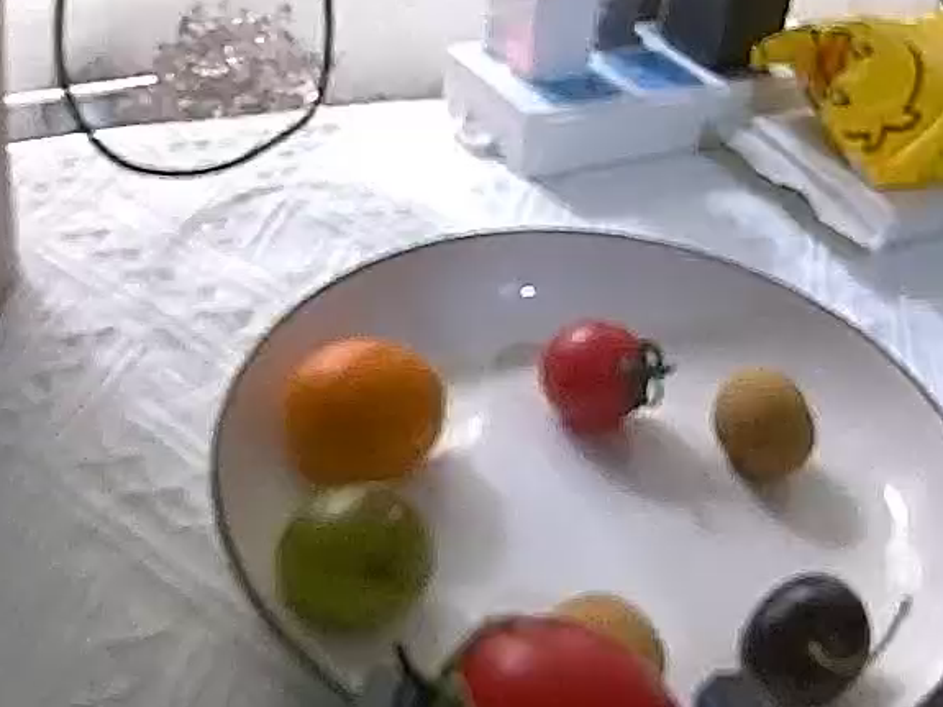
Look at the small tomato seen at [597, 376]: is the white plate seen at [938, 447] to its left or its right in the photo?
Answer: Right.
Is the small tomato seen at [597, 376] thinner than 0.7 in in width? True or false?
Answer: False.
